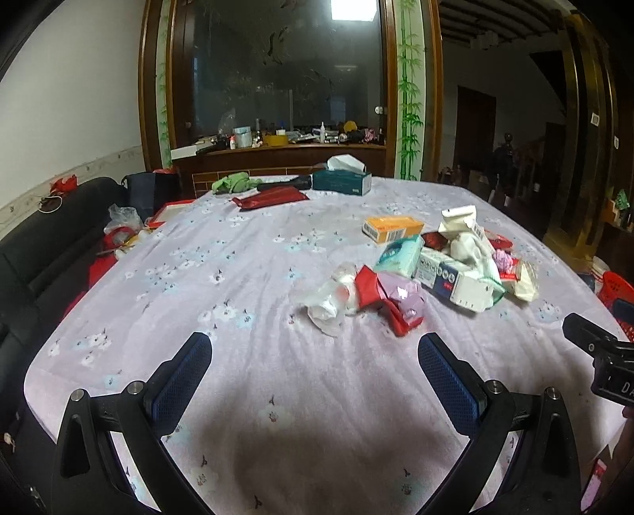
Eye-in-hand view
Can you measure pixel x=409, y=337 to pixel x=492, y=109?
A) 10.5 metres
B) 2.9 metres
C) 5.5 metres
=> C
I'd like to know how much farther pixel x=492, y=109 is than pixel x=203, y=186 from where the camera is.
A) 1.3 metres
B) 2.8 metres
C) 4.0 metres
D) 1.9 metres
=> D
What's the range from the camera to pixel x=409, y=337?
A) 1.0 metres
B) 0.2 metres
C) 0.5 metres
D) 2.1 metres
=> B
